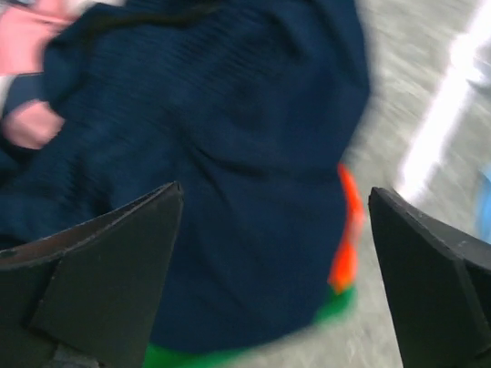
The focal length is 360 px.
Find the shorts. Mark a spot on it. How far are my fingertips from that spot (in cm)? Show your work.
Where the fingertips would meet: at (275, 194), depth ≈ 14.9 cm
Shorts: at (219, 113), depth ≈ 23.0 cm
Forward = object depth - fingertip depth = 23.0 - 14.9 = 8.1 cm
Right of the fingertips ≈ -3.9 cm
Down from the fingertips ≈ -4.2 cm
Straight-line distance = sqrt(forward^2 + right^2 + down^2) = sqrt(8.1^2 + (-3.9)^2 + (-4.2)^2) = 9.9 cm
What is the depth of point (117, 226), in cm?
9.8
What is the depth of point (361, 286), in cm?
37.2
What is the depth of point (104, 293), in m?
0.09
